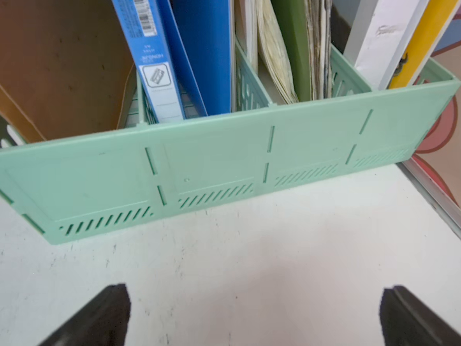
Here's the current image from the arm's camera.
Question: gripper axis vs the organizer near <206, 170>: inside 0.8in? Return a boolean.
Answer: False

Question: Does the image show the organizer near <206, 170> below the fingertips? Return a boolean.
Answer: False

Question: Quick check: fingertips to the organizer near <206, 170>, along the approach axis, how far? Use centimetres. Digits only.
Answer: 9.9

